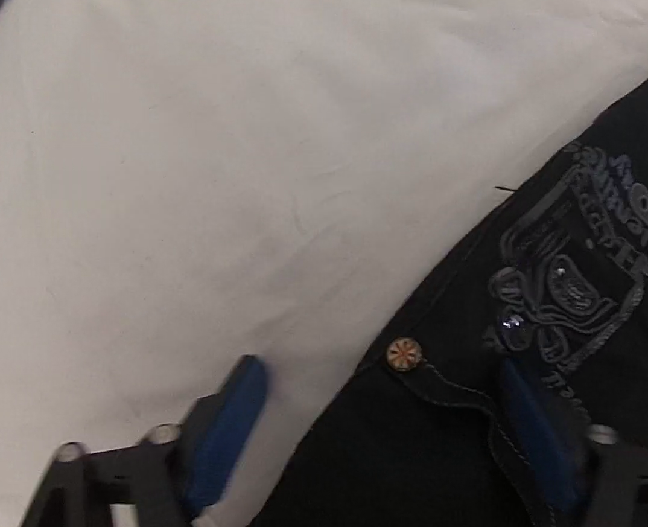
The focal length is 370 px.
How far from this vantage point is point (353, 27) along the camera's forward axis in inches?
5.52

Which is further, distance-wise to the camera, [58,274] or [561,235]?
[58,274]

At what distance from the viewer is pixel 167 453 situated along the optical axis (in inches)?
2.83

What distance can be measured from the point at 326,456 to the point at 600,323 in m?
0.10

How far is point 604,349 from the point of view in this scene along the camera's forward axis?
9.7 centimetres

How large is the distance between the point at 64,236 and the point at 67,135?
5.8 cm

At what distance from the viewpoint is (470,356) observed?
11.1 centimetres

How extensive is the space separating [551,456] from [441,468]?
0.158ft

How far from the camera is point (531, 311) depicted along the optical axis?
10.7 centimetres

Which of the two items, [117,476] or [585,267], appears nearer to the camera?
[117,476]

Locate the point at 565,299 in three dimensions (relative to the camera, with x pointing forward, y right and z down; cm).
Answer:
(10.3, 7.9, 1.3)

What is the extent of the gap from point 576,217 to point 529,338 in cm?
4.6

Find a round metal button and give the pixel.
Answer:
[403, 355]

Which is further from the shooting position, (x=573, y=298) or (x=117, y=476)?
(x=573, y=298)

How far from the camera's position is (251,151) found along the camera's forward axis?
143 millimetres

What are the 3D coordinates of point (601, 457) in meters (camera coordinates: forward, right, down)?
(0.055, 0.058, 0.044)

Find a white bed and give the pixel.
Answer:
(259, 114)

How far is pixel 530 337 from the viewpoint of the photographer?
107 mm

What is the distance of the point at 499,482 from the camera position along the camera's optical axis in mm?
97
